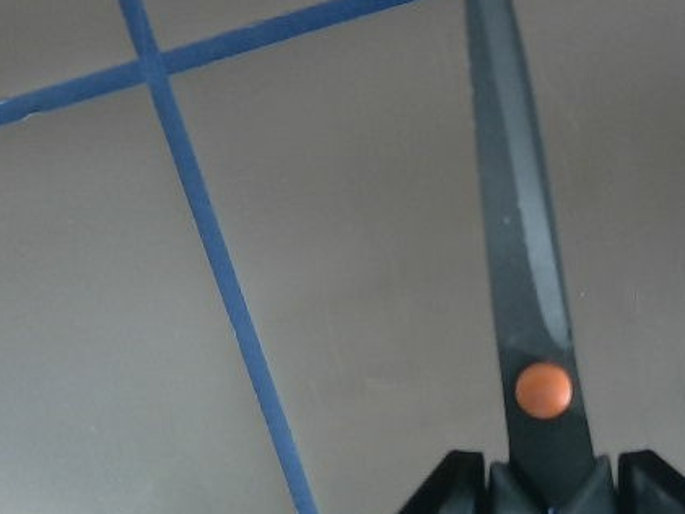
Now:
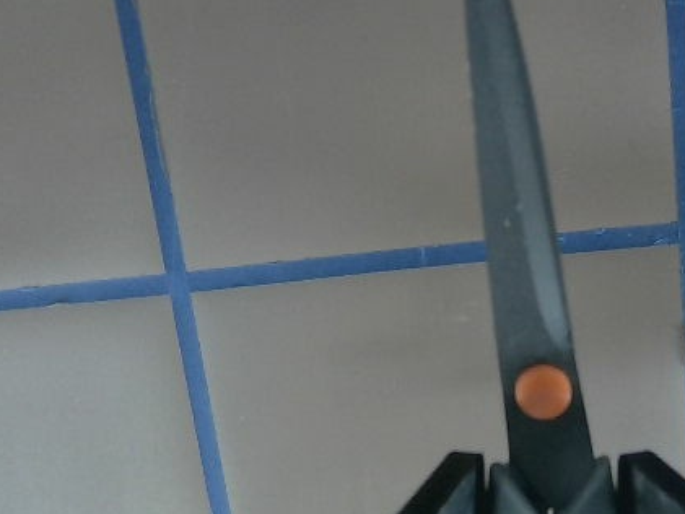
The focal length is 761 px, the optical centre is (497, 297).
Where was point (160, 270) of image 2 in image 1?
[132, 59]
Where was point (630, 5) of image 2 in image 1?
out of view
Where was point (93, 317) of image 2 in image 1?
[71, 126]
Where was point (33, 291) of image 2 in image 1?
[3, 107]
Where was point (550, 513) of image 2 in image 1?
moved
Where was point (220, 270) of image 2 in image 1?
[196, 47]
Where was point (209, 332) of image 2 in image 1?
[195, 121]
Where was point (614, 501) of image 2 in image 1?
on the gripper
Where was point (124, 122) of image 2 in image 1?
out of view
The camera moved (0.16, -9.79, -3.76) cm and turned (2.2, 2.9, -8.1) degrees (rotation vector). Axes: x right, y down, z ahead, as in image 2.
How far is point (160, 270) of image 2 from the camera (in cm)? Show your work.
Same point in image 1: (132, 59)
Lens distortion: small
Corrected for the turn = (132, 59) rotated by (-2.2, -2.9, 8.1) degrees = (125, 33)
Disparity in y = 33 - 270 = -237 px
Pixels from centre = 33 - 297 = -264 px
Depth = (focal length * move down - pixels from centre * move ahead) / disparity = (761 * (-9.79) - (-264) * (-3.76)) / (-237) = (-7450.19 - 992.64) / (-237) = -8442.83 / (-237) = 35.6 cm
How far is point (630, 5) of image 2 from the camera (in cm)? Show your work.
Same point in image 1: out of view, so can't triangulate
Depth by eye: about 32.3 cm
